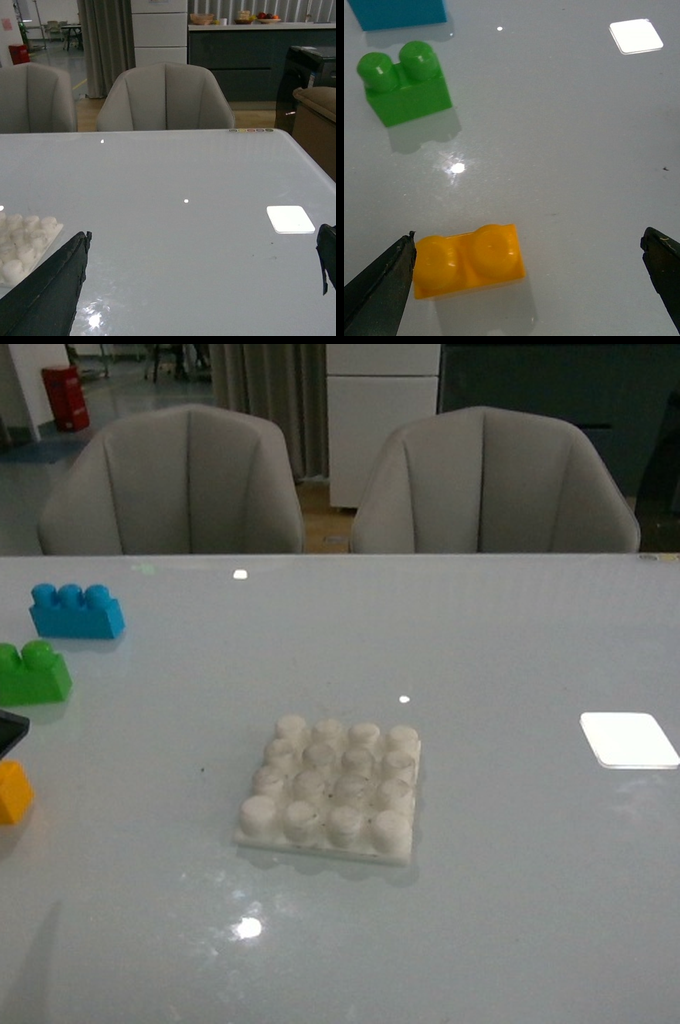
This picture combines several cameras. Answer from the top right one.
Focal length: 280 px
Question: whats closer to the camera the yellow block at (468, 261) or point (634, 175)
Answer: the yellow block at (468, 261)

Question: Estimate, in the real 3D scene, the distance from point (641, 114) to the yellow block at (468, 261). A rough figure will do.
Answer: 20 centimetres

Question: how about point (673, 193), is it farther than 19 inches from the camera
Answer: no

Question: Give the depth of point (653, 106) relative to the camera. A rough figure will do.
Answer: 26 centimetres

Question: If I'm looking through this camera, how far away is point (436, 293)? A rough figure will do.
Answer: 14 centimetres

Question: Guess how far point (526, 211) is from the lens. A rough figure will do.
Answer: 21 centimetres

